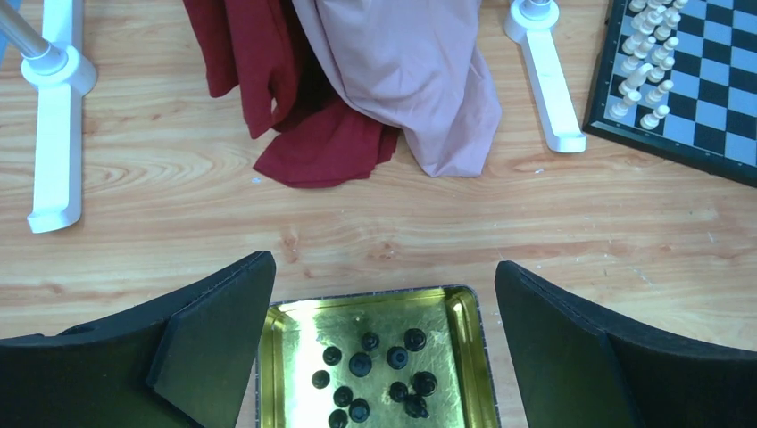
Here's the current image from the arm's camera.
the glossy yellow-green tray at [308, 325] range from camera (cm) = 33.5
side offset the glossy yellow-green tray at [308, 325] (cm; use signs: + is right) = -6.7
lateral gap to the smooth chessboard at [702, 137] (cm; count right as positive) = 33.5
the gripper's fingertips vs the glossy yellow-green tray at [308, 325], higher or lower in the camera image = higher
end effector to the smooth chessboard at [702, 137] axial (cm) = 25.1
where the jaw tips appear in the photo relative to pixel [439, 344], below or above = above
